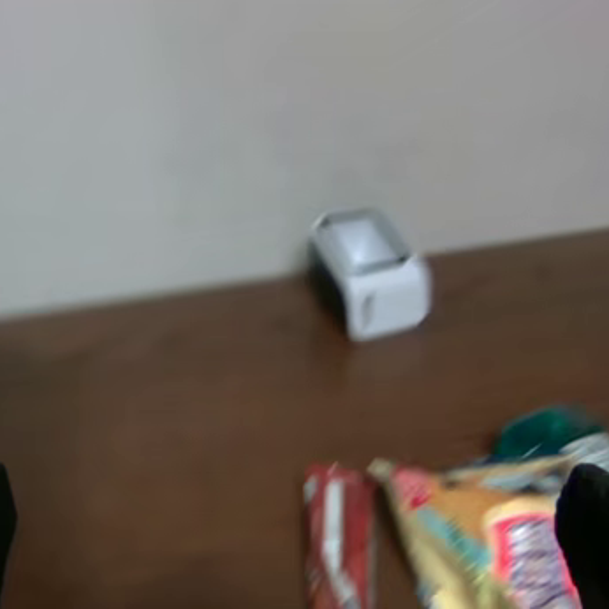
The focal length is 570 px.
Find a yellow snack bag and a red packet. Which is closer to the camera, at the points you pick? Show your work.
Yellow snack bag: pixel (474, 513), depth ≈ 31.0 cm
Red packet: pixel (337, 486), depth ≈ 37.9 cm
Compare the depths: 31.0 < 37.9
Closer: yellow snack bag
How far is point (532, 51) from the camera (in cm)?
64.1
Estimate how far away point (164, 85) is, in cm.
56.3
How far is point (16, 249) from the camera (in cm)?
60.0
